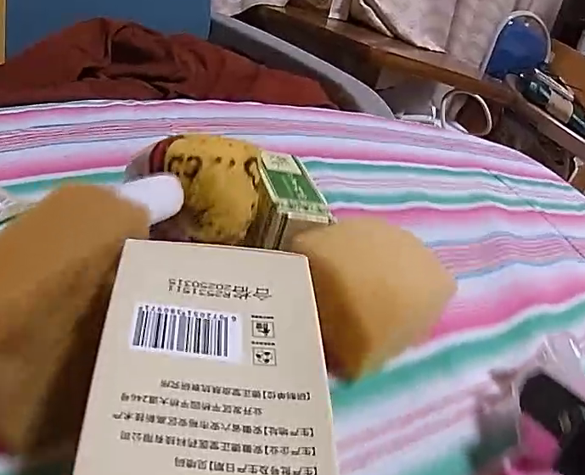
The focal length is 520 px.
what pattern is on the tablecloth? pink, green and white stripes
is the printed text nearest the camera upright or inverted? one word Inverted
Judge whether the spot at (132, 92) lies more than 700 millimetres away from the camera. No
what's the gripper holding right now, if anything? It's holding a cream-coloured box with a barcode between its two tan fingers.
